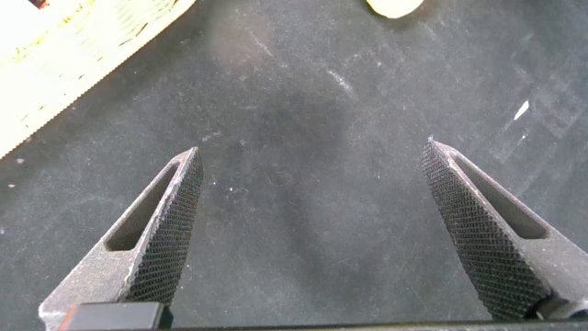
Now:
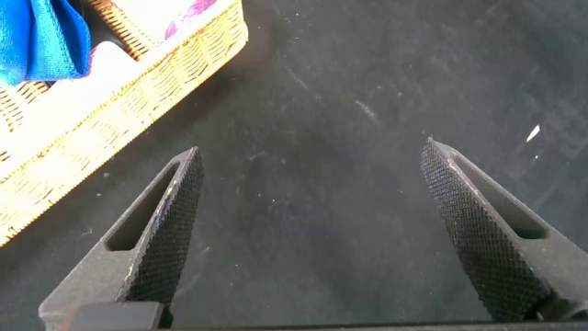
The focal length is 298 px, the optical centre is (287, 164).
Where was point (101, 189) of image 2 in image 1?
[14, 179]
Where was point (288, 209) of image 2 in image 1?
[248, 198]
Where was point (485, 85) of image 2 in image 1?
[474, 55]
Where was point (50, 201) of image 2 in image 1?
out of view
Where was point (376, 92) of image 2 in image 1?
[352, 60]
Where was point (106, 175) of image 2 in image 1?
[20, 161]
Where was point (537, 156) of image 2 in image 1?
[524, 136]
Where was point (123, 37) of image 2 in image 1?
out of view
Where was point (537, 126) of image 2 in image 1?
[527, 102]
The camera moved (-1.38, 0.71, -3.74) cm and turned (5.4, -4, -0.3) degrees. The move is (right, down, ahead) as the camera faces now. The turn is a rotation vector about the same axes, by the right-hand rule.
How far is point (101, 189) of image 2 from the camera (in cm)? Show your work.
Match in image 1: (14, 179)
Lens distortion: small
Corrected for the turn = (14, 179) rotated by (-5.4, 4, 0.3) degrees = (48, 204)
Disparity in x = 48 - 101 = -53 px
Pixels from centre = 48 - 287 = -239 px
Depth = (focal length · move right - pixels from centre · move ahead) / disparity = (298 · (-1.38) - (-239) · (-3.74)) / (-53) = (-411.24 - 893.86) / (-53) = -1305.1 / (-53) = 24.6 cm
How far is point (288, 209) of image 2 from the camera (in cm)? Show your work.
Match in image 1: (248, 198)
Lens distortion: small
Corrected for the turn = (248, 198) rotated by (-5.4, 4, 0.3) degrees = (268, 226)
Disparity in x = 268 - 288 = -20 px
Pixels from centre = 268 - 287 = -19 px
Depth = (focal length · move right - pixels from centre · move ahead) / disparity = (298 · (-1.38) - (-19) · (-3.74)) / (-20) = (-411.24 - 71.06) / (-20) = -482.3 / (-20) = 24.1 cm
